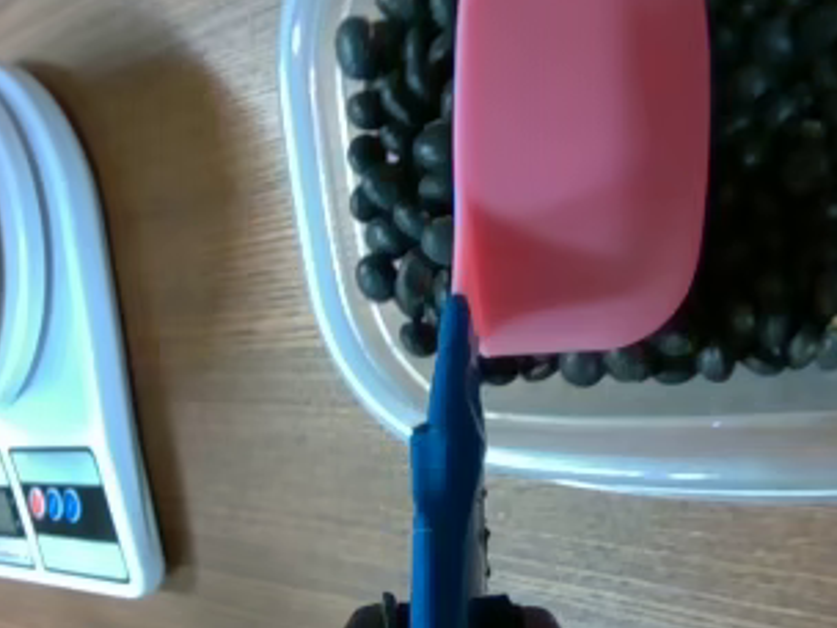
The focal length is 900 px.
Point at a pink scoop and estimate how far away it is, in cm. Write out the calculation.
Position in the image: (582, 17)
Edges: (455, 129), (708, 129)
Size in the image = 708 − 455 = 253 px
Real size ≈ 3.8 cm
Depth = focal length × real size / size in the image = 900 × 3.8 / 253 = 13.5 cm
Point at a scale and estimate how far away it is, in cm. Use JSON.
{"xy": [37, 461], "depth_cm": 35.8}
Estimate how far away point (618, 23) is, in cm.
12.7
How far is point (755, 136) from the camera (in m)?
0.17
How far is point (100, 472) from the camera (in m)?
0.33
